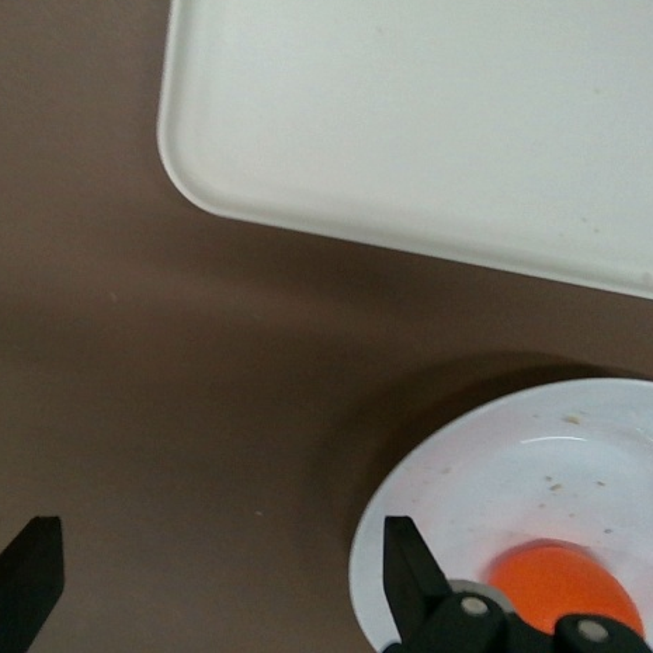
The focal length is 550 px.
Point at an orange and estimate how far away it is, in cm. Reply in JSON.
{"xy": [549, 579], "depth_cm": 29.6}
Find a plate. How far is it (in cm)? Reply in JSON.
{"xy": [586, 462], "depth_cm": 29.0}
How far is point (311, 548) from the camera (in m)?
0.33
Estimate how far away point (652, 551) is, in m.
0.31
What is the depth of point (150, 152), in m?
0.25
